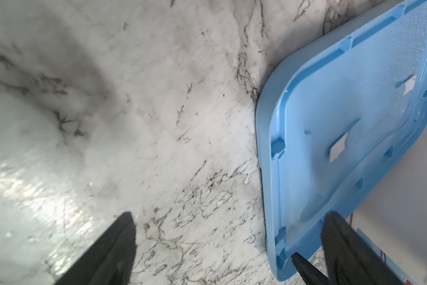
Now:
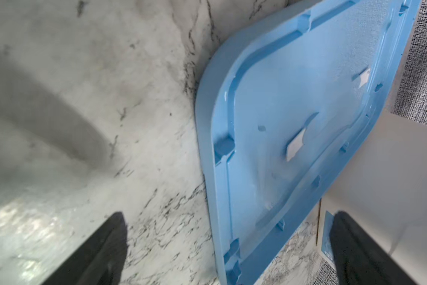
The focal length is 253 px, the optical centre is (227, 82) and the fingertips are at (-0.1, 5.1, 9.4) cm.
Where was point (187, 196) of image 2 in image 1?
[228, 174]
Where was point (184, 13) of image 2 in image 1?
[242, 11]
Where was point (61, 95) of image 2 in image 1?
[152, 64]
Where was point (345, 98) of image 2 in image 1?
[389, 104]
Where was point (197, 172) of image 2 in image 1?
[239, 153]
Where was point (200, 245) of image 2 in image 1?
[235, 227]
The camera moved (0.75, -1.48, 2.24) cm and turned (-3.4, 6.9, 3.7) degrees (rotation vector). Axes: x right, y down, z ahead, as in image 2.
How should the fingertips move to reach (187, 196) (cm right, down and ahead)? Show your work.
Same point in image 1: (228, 174)
Lens distortion: small
Without the rotation = (228, 174) rotated by (3.4, -6.9, -3.7) degrees = (203, 159)
Disparity in y = 159 - 196 = -37 px
Pixels from centre = 159 - 82 = 77 px
Depth = (focal length · move down - pixels from centre · move ahead) / disparity = (253 · (-1.48) - 77 · 2.24) / (-37) = (-374.44 - 172.48) / (-37) = -546.92 / (-37) = 14.8 cm
Right of the camera ≈ -2.4 cm
Down from the camera ≈ 6.2 cm
From the fingertips = (right, down, depth) - fingertips = (-2.4, 6.2, 14.8) - (-0.1, 5.1, 9.4) = (-2.3, 1.1, 5.4) cm
Would closing now pinch that exact spot? no
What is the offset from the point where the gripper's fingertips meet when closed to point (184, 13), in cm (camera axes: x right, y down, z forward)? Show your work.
Same point in image 1: (242, 11)
Lens distortion: small
Without the rotation = (242, 11) rotated by (3.4, -6.9, -3.7) degrees = (206, -5)
Disparity in x = 206 - 184 = 22 px
Pixels from centre = 206 - 227 = -21 px
Depth = (focal length · move right - pixels from centre · move ahead) / disparity = (253 · 0.75 - (-21) · 2.24) / 22 = (189.75 - (-47.04)) / 22 = 236.79 / 22 = 10.8 cm
Right of the camera ≈ -1.9 cm
Down from the camera ≈ -2.8 cm
From the fingertips = (right, down, depth) - fingertips = (-1.9, -2.8, 10.8) - (-0.1, 5.1, 9.4) = (-1.8, -7.9, 1.4) cm
Would closing now pinch that exact spot? no
